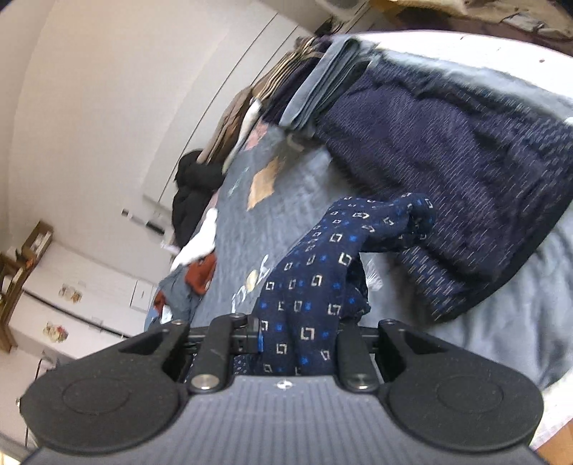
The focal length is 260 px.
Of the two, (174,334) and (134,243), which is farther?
(134,243)

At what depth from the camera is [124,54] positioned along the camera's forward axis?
50.22 inches

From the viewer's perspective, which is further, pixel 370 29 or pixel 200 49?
pixel 200 49

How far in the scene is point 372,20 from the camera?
3.423ft

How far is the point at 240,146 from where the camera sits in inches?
58.51

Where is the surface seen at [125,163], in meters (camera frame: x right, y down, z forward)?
(-1.278, -0.620, 1.811)

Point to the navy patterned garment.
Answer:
[315, 286]

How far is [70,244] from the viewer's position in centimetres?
218.4

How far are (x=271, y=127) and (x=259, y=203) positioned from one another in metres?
0.471

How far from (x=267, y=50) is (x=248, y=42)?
0.136 meters

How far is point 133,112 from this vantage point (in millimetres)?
1567

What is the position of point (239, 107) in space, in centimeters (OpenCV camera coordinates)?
(-26.6, -79.2, 144.1)

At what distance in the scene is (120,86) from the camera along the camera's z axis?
142.0 centimetres

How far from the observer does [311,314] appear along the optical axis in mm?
82

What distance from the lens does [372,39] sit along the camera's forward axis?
0.728 metres

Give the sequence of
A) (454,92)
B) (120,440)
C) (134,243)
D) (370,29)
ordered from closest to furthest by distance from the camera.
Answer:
(120,440) → (454,92) → (370,29) → (134,243)

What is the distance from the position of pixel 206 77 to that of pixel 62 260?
2277mm

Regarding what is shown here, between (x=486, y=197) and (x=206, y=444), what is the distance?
31.0 cm
